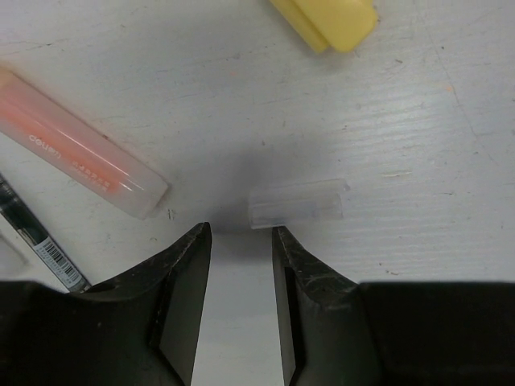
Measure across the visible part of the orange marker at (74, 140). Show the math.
Physical span: about 2.2 cm
Edges: (56, 167), (86, 124)
Apparent span = sqrt((86 - 56)^2 + (167 - 124)^2) = 52 px
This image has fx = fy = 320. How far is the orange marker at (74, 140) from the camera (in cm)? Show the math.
Depth = focal length * physical span / apparent span = 320 * 2.2 / 52 = 13.5 cm
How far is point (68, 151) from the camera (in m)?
0.128
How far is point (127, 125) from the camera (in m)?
0.133
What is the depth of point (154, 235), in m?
0.161
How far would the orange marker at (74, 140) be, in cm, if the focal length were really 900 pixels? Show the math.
Depth = focal length * physical span / apparent span = 900 * 2.2 / 52 = 38.1 cm
